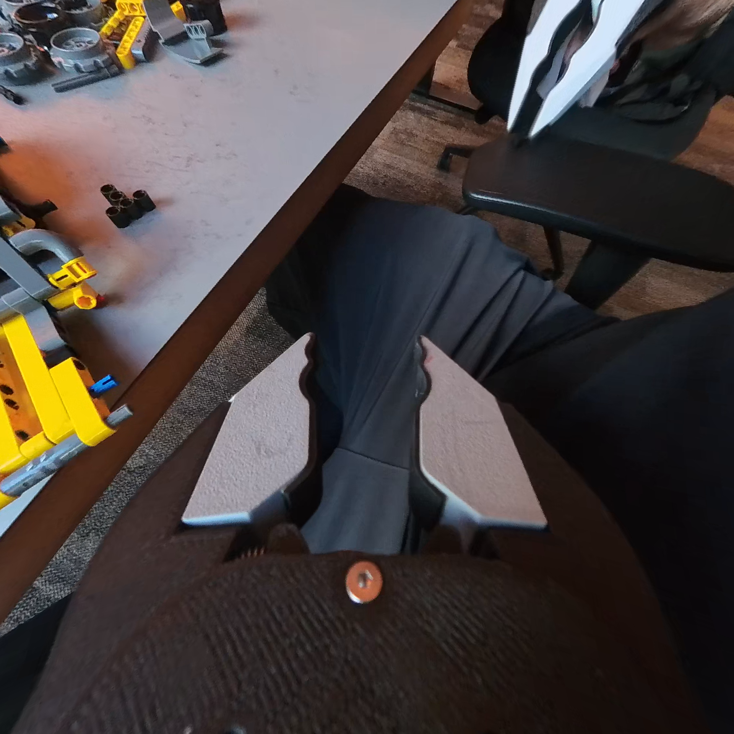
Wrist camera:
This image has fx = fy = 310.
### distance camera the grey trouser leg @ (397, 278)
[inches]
10.1in

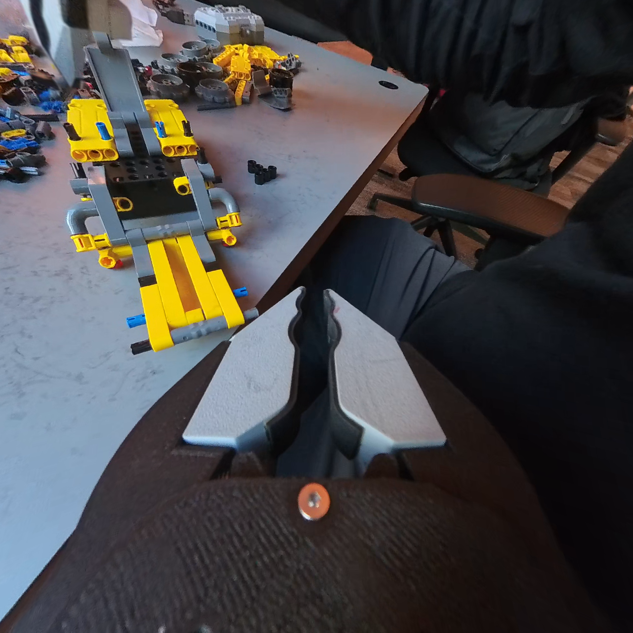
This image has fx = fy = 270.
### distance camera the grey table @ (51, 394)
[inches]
4.5in

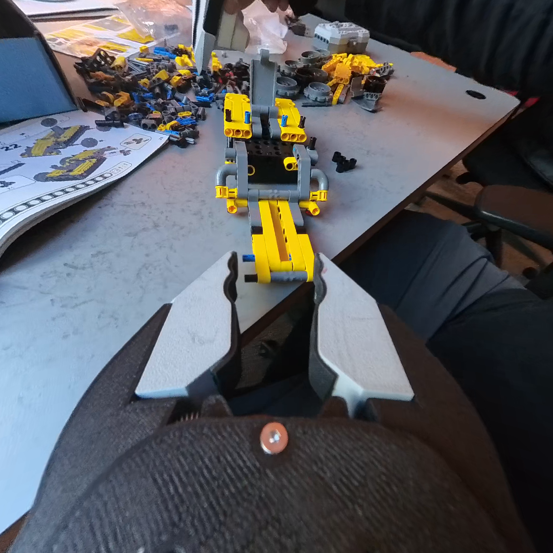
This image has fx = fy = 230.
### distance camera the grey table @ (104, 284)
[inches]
5.7in

